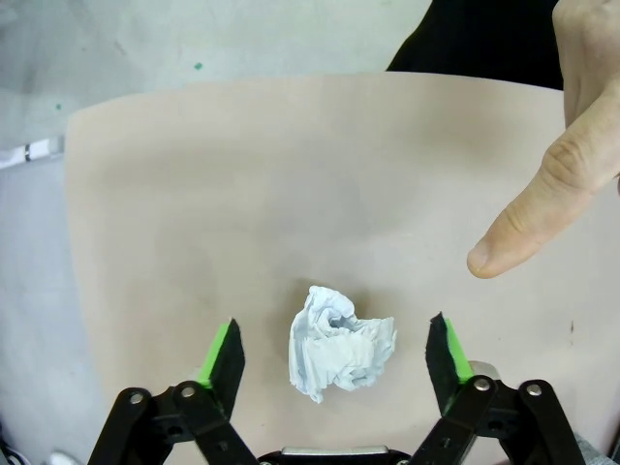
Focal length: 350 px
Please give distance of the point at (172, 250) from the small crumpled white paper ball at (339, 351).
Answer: roughly 10 centimeters
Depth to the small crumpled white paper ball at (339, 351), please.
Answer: Somewhere near 15 centimeters.
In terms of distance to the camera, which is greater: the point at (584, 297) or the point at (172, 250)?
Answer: The point at (584, 297) is deeper.
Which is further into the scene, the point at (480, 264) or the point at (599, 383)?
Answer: Farther: the point at (599, 383)
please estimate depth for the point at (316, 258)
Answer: I'd say 18 centimeters.
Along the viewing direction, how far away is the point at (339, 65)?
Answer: About 105 centimeters from the camera.
